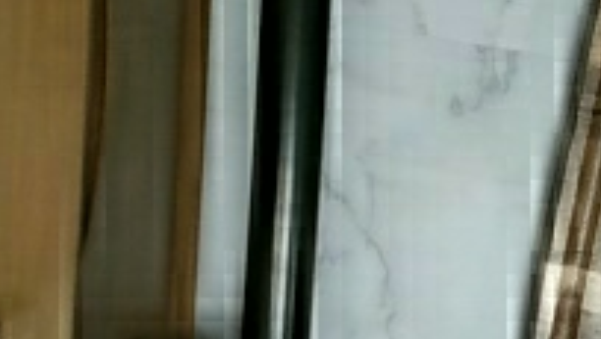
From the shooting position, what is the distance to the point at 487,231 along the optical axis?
0.34 meters

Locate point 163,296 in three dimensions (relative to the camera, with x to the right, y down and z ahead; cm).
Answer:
(-4.9, 4.5, 33.3)

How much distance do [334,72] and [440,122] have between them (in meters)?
0.04

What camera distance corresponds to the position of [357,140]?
34.9cm

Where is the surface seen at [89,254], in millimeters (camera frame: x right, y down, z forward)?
(-55, 22, 246)

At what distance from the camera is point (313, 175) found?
273mm

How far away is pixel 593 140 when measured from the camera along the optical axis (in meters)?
0.32

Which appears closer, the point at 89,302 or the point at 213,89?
the point at 89,302

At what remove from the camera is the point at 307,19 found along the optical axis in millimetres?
266

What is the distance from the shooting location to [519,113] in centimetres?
33.8

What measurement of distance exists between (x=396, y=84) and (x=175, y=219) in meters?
0.10

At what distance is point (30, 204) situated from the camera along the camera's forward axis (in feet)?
0.77

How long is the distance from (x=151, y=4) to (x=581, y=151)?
15.9 centimetres

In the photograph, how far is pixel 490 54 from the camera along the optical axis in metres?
0.34

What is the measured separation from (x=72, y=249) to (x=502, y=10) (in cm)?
18.5

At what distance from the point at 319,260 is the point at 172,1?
0.375 feet

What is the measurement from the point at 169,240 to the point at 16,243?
104mm

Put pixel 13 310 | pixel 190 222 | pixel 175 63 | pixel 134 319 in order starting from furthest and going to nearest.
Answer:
pixel 190 222 → pixel 175 63 → pixel 134 319 → pixel 13 310

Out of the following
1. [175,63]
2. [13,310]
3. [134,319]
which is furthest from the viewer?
[175,63]

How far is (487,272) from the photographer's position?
345mm

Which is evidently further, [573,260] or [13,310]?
[573,260]

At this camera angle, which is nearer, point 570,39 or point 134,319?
point 134,319

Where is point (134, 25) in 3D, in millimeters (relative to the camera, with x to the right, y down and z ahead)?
(-49, -43, 271)
